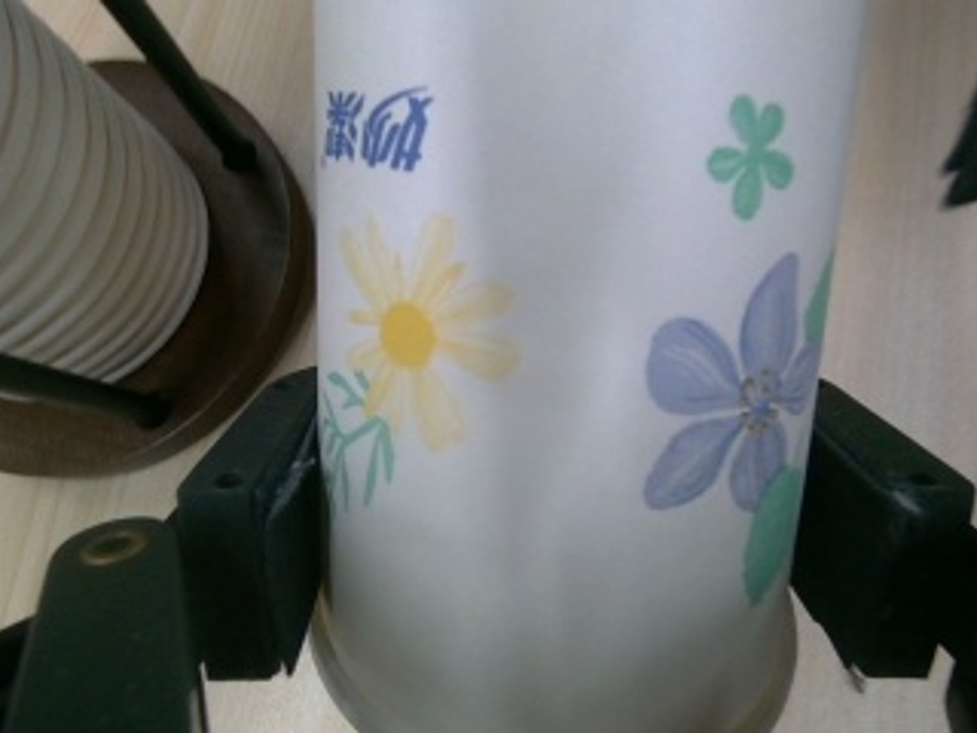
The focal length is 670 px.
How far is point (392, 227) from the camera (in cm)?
5.2
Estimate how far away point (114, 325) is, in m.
0.135
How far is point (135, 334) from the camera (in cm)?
14.3
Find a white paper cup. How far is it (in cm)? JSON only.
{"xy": [581, 166], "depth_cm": 4.6}
